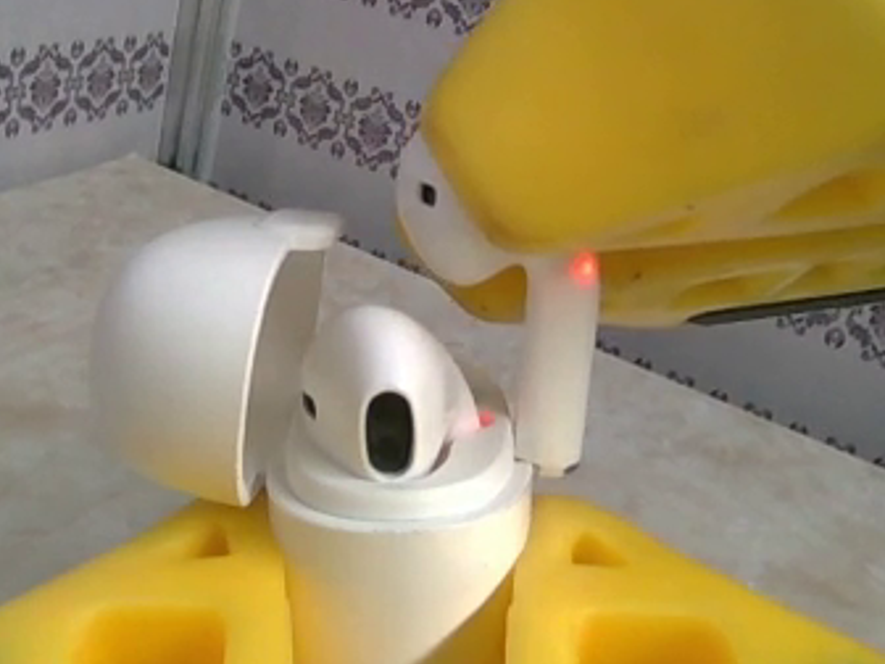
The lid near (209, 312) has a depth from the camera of 3.1 inches.
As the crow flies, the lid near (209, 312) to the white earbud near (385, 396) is 0.6 inches.
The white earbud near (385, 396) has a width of 0.5 inches.
